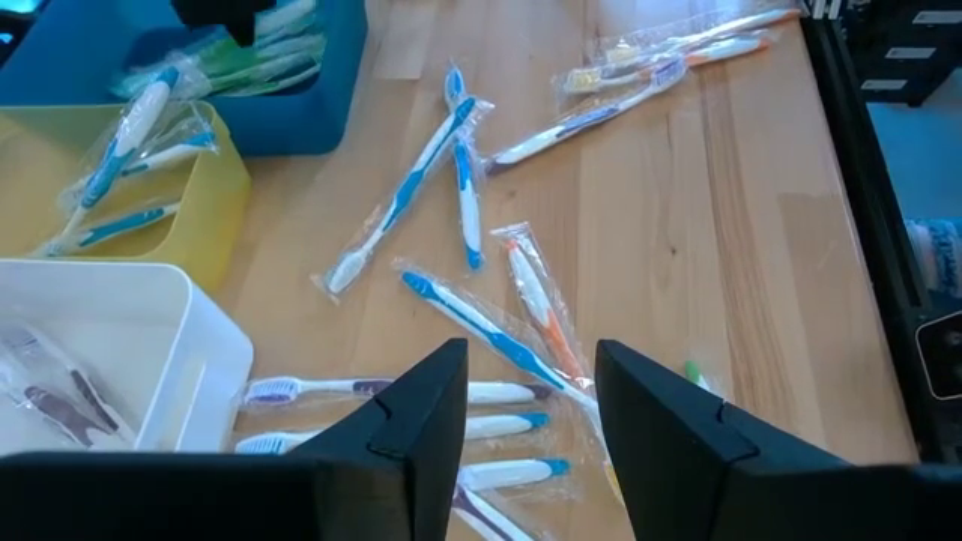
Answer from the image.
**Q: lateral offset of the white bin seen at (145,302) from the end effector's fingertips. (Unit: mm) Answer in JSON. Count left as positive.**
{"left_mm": 219}

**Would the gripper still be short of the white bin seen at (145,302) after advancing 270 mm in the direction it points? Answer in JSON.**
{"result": false}

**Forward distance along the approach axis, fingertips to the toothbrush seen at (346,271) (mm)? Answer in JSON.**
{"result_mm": 218}

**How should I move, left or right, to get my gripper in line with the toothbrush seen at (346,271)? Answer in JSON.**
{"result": "left"}

